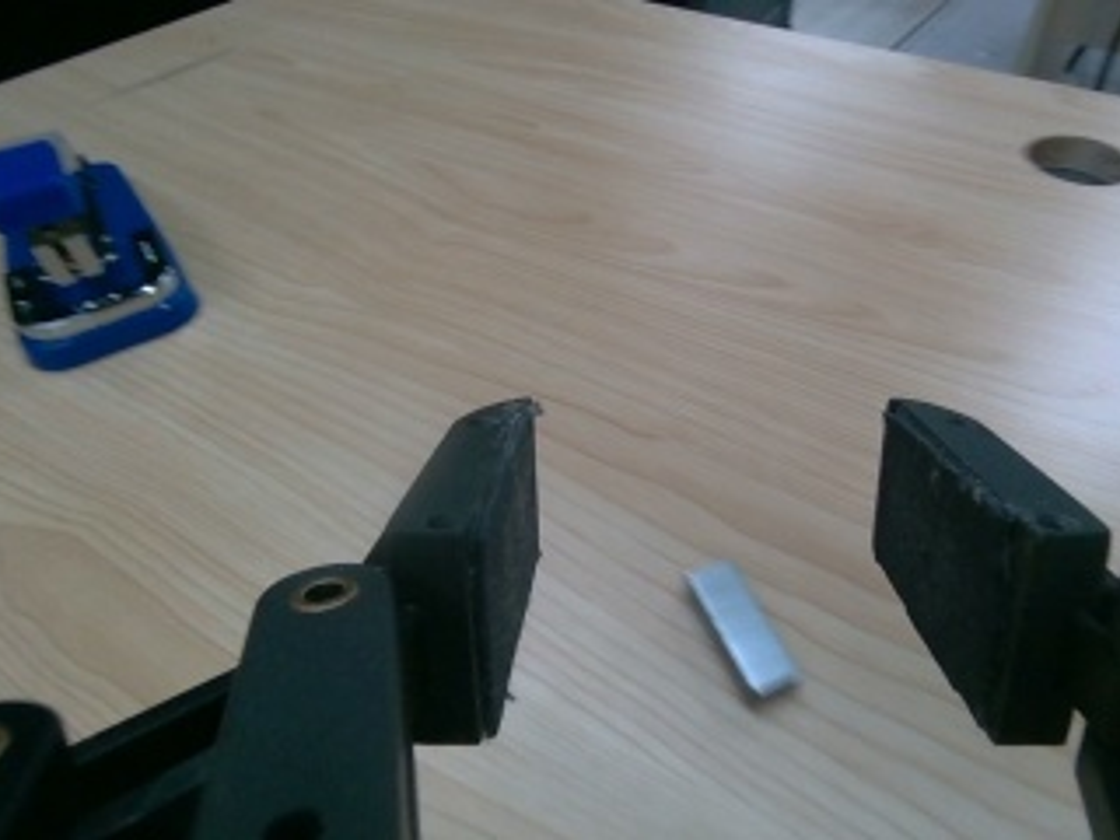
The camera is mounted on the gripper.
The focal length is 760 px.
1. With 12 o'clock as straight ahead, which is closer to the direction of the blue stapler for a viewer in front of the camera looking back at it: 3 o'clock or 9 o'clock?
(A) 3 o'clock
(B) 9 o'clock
(A)
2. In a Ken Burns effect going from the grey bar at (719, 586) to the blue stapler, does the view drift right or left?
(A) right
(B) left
(B)
